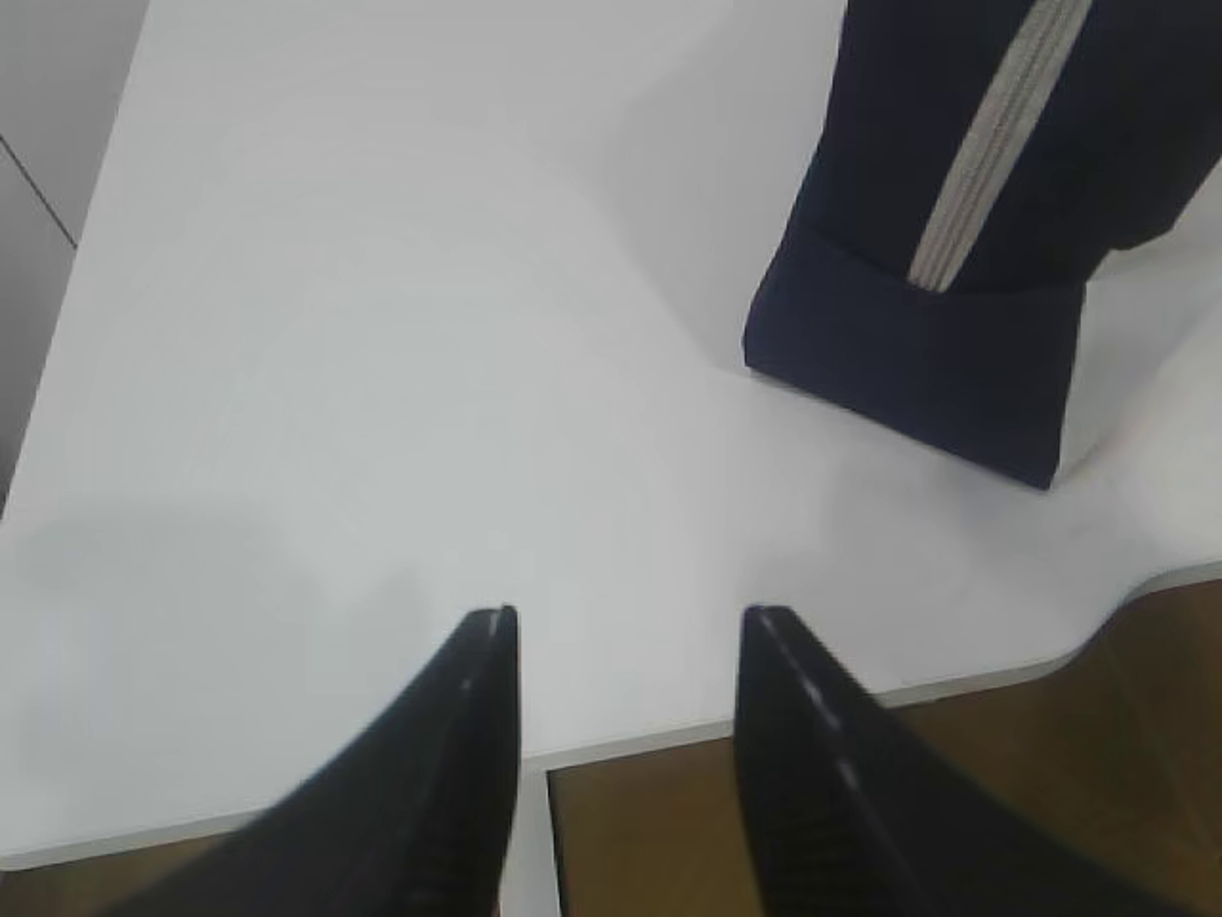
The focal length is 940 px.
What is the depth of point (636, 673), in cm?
34.2
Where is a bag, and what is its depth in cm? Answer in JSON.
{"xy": [946, 230], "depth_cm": 31.5}
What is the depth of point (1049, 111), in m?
0.28
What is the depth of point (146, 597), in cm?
37.4
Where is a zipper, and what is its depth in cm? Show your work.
Pixel: (991, 144)
Edges: (970, 126), (1019, 151)
Span in the image = √((1019 − 970)² + (151 − 126)²) = 55 px
Physical span ≈ 1.7 cm
Distance = focal length × physical span / span in the image = 940 × 1.7 / 55 = 29.1 cm
